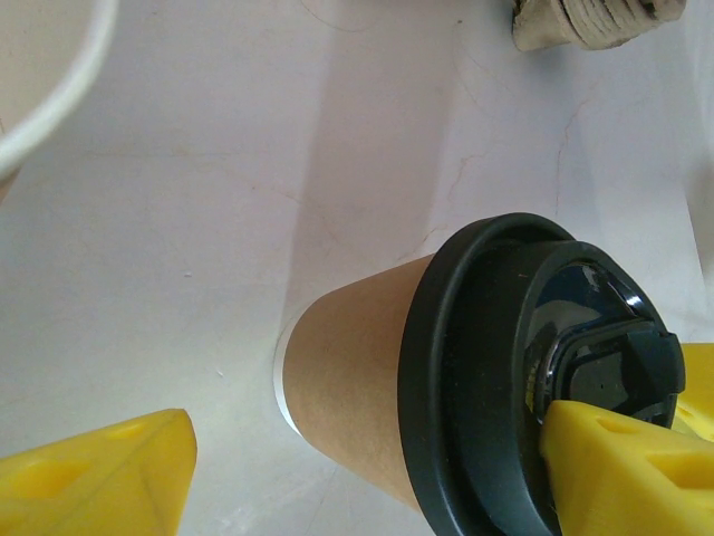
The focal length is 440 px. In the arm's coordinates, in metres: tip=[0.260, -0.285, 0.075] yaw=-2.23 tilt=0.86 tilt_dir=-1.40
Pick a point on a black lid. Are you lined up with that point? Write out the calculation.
Black lid: pixel (527, 318)
Spot straight below the gripper: (365, 430)
Error right in the picture: about 0.019 m
Error up in the picture: about 0.023 m
Picture right, in the arm's axes = (cos(yaw), sin(yaw)) = (cos(-2.23), sin(-2.23)) = (-0.612, -0.790)
Picture up, in the arm's axes = (-sin(yaw), cos(yaw)) = (0.790, -0.612)
Move = error right * picture right + error up * picture up = 0.019 * (-0.612, -0.790) + 0.023 * (0.790, -0.612) = (0.007, -0.029) m
Goal = tip + move = (0.260, -0.285) + (0.007, -0.029) = (0.267, -0.314) m
Distance to move = sqrt(0.007^2 + (-0.029)^2) = 0.030 m
Lined up (within 0.02 m)? 0.030 >= 0.02, so no
